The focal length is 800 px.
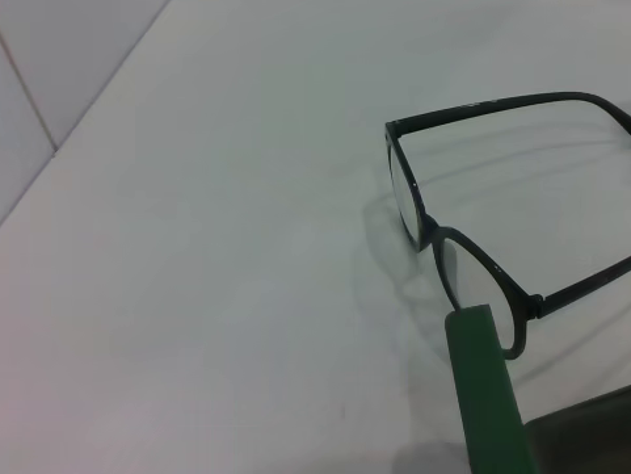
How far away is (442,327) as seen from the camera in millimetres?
363

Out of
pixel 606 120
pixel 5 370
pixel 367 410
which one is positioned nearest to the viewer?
pixel 367 410

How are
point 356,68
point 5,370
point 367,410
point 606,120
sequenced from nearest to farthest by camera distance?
point 367,410
point 5,370
point 606,120
point 356,68

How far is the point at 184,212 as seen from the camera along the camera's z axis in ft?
1.504

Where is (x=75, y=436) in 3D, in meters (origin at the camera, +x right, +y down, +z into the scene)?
(-0.104, 0.087, 0.356)

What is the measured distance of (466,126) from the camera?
47.1 cm

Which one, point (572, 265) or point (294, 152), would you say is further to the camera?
point (294, 152)

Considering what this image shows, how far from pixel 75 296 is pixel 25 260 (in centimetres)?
4.8

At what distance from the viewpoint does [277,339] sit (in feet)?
1.235

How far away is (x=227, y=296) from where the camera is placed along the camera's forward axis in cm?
40.3

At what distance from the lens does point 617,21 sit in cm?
52.6

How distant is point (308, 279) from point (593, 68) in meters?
0.234

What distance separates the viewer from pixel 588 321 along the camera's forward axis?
0.351 meters

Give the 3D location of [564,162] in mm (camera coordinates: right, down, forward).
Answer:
(136, -41, 432)

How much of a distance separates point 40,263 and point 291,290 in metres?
0.148

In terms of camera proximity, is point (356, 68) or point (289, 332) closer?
point (289, 332)

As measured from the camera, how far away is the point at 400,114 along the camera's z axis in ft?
1.614

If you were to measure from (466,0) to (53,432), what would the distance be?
1.348 feet

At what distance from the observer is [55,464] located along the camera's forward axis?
13.70 inches

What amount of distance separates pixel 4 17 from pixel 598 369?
377 millimetres

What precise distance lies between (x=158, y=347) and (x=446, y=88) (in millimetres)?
247

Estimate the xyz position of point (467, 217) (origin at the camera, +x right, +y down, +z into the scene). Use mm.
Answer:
(79, -10, 413)

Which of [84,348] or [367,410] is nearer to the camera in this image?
[367,410]
